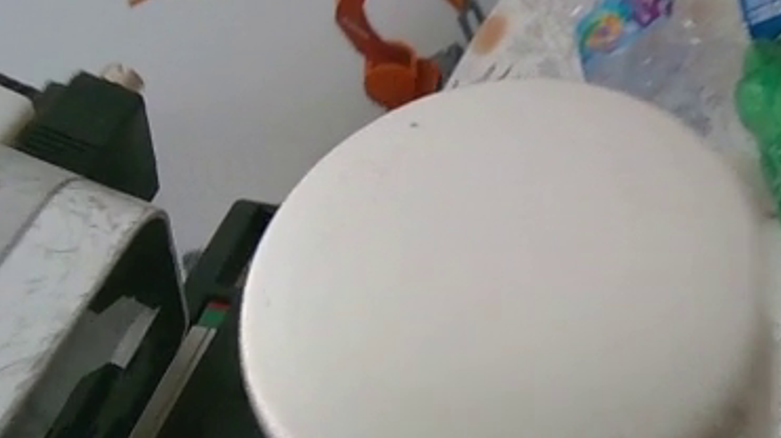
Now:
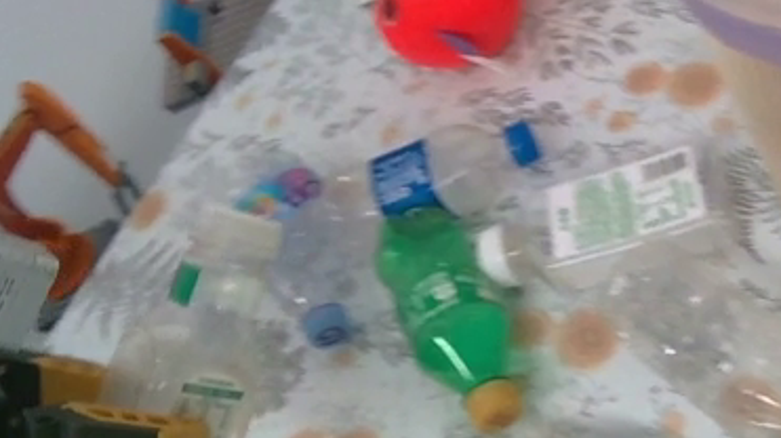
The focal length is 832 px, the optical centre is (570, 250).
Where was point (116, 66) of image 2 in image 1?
out of view
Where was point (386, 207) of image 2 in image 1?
[754, 27]
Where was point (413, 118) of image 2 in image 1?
out of view
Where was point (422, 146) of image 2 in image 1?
out of view
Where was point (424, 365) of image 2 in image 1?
out of view
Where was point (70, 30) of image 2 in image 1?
out of view
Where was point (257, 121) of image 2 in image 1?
out of view
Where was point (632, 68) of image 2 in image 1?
out of view
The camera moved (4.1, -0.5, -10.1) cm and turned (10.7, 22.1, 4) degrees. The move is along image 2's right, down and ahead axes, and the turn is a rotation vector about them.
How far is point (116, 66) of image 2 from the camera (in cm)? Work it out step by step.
In image 1: out of view, so can't triangulate
Depth by eye: about 79.3 cm
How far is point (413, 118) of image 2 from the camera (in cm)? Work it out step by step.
In image 1: out of view, so can't triangulate
Depth by eye: about 66.7 cm
